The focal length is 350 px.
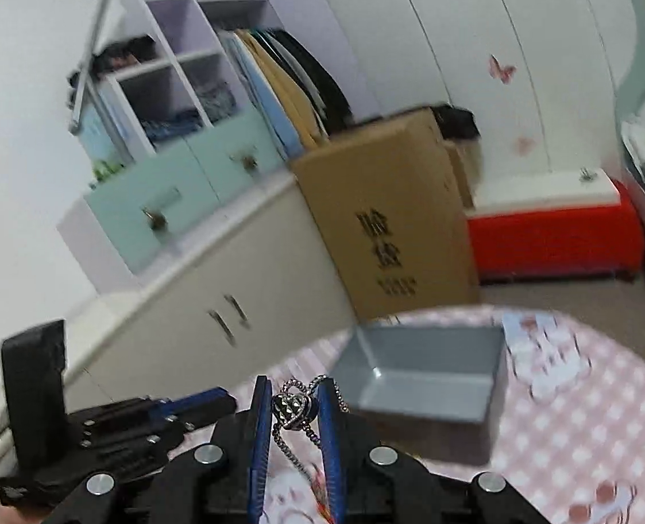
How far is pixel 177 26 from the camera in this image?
1.12 m

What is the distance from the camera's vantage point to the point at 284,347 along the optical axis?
43.41 inches

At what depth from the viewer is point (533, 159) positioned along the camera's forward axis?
1363 millimetres

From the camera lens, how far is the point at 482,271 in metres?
1.41

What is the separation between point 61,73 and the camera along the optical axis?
0.97 metres

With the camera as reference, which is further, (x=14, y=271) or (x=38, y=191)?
(x=38, y=191)

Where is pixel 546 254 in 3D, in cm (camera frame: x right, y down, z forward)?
(89.9, -5.4, 122.0)

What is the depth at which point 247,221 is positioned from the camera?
103.1 cm

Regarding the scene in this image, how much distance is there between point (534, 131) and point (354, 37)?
2.976ft

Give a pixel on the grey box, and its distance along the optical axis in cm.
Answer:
(426, 380), 32.3 cm

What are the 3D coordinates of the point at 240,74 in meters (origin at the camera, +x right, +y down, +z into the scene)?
(-0.293, -0.721, 1.193)

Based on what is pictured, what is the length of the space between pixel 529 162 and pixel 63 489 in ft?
5.79

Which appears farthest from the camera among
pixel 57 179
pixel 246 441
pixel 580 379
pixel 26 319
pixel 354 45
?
pixel 354 45

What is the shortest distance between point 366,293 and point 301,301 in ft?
0.90

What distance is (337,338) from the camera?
441 millimetres

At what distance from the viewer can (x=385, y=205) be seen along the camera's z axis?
1.08 m

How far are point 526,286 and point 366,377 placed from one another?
4.365ft

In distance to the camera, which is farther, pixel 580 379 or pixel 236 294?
pixel 236 294
